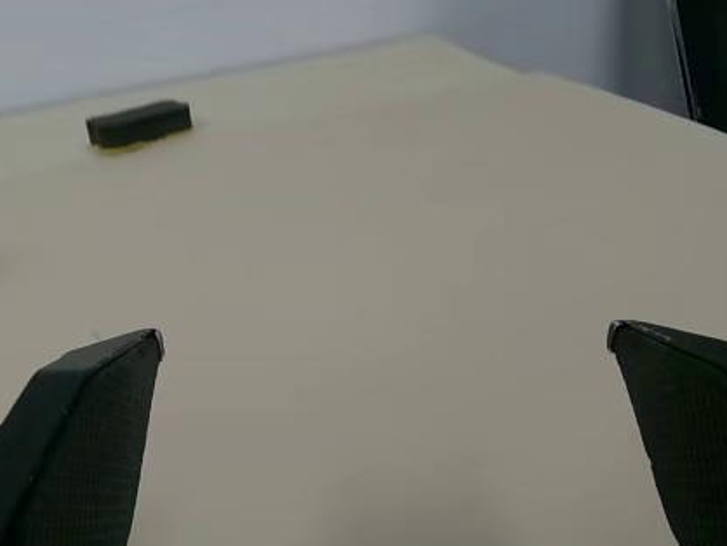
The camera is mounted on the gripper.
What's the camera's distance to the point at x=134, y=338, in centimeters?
9 centimeters
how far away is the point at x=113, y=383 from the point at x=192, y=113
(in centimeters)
49 centimeters
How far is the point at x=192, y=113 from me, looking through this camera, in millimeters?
540 millimeters
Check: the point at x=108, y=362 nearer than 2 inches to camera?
no
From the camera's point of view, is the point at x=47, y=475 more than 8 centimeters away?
no
